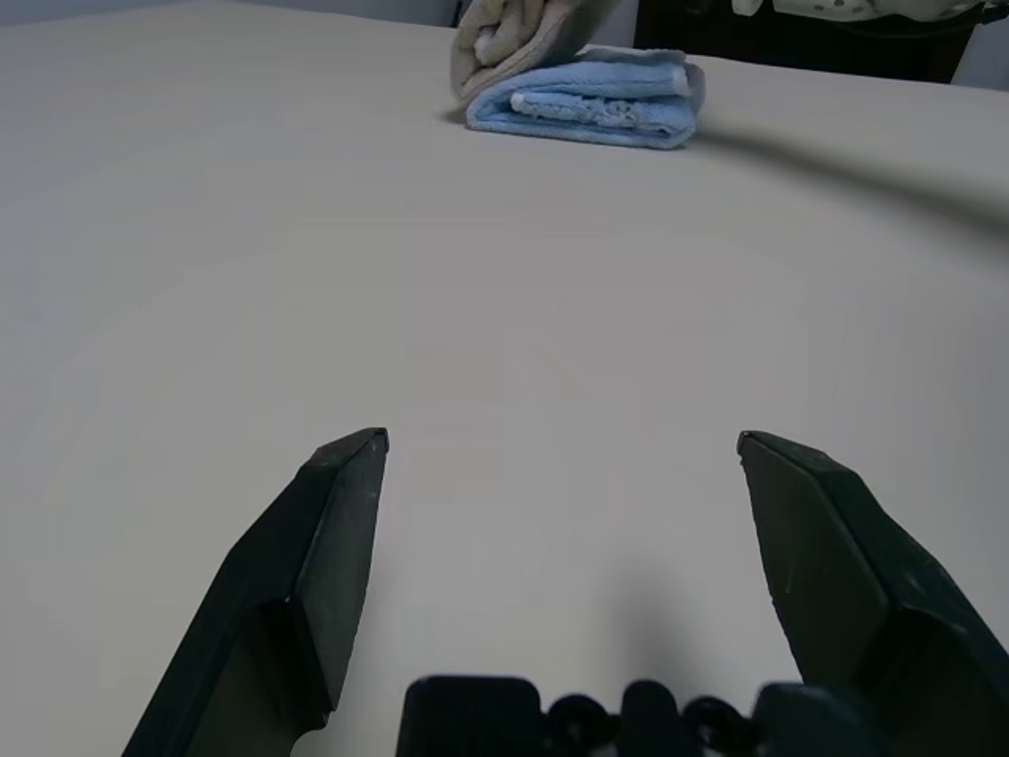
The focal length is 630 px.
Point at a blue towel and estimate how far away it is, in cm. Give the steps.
Location: (625, 98)
Endpoints: (493, 85), (702, 102)
Apparent size = sqrt((702 - 493)^2 + (102 - 85)^2) = 210 px
Physical size: about 15.9 cm
Distance from the camera = focal length * physical size / apparent size = 630 * 15.9 / 210 = 47.7 cm
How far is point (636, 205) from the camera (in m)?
0.397
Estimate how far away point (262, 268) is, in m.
0.318
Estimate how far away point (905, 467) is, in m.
0.231
